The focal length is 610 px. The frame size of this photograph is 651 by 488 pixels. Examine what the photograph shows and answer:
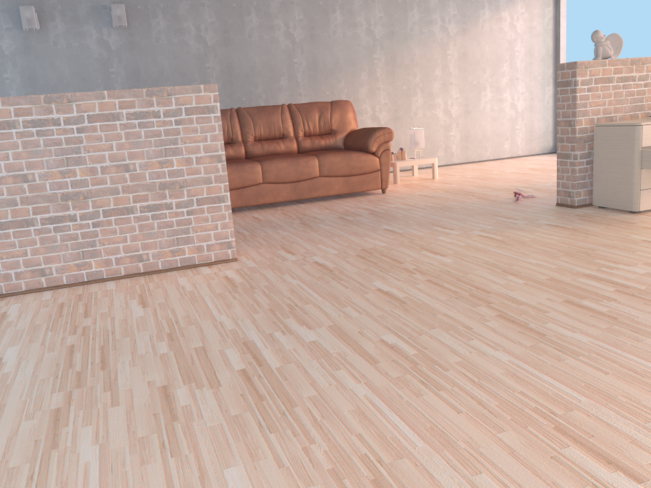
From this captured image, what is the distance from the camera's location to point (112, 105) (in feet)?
11.0

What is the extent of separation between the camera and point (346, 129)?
6581 mm

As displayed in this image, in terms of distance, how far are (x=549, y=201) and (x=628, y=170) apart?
82 centimetres

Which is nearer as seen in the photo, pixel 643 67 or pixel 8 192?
pixel 8 192

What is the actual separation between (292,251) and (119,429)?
2218mm

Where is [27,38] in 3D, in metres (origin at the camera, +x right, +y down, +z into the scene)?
(-3.10, -2.14, 6.34)

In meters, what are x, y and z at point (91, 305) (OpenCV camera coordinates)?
(-1.17, 0.31, 3.04)

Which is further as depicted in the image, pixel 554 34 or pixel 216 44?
pixel 554 34

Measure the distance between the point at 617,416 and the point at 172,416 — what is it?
4.11 ft

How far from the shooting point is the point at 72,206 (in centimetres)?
337

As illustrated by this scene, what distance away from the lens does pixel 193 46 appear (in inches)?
272

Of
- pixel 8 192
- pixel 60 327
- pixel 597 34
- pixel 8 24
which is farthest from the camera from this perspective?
pixel 8 24

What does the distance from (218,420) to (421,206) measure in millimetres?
3693

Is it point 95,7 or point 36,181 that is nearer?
point 36,181

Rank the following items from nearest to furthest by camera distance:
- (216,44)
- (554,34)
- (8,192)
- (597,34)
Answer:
(8,192) < (597,34) < (216,44) < (554,34)

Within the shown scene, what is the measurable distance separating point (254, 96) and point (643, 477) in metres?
6.49

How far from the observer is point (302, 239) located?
13.9ft

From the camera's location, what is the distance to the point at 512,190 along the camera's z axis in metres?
5.70

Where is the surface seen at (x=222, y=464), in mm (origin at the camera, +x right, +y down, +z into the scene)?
(-261, 560, 1541)

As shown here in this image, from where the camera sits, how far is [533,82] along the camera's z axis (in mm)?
8514

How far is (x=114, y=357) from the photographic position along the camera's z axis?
91.6 inches

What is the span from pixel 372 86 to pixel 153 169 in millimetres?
4781

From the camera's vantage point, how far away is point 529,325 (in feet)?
7.60
